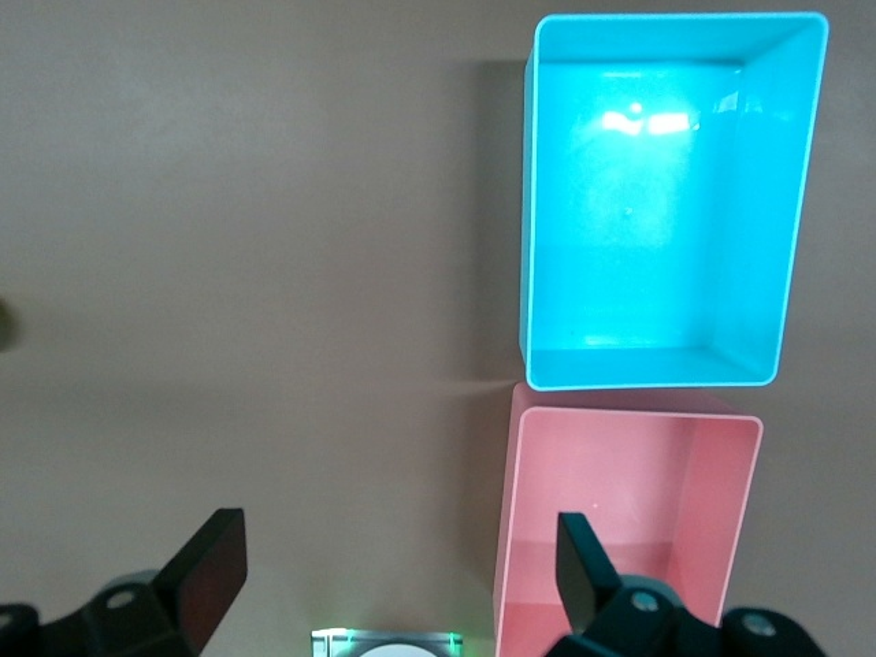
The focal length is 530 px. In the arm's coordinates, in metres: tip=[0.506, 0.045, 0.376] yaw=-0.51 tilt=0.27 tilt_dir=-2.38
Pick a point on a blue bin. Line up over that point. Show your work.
Blue bin: at (691, 293)
Spot straight below the gripper: (455, 259)
Gap right in the image ≈ 0.228 m
Gap up in the image ≈ -0.042 m
Image right, in the arm's axes = (cos(yaw), sin(yaw)) = (cos(-0.51), sin(-0.51)) = (0.873, -0.488)
Image up, in the arm's axes = (-sin(yaw), cos(yaw)) = (0.488, 0.873)
Move = gap right × image right + gap up × image up = 0.228 × (0.873, -0.488) + (-0.042) × (0.488, 0.873) = (0.179, -0.148) m
Target = tip + move = (0.506, 0.045) + (0.179, -0.148) = (0.685, -0.103) m
Length of the move = √(0.179² + (-0.148)²) = 0.232 m
Lined up already (within 0.02 m)? 0.232 ≥ 0.02, so no
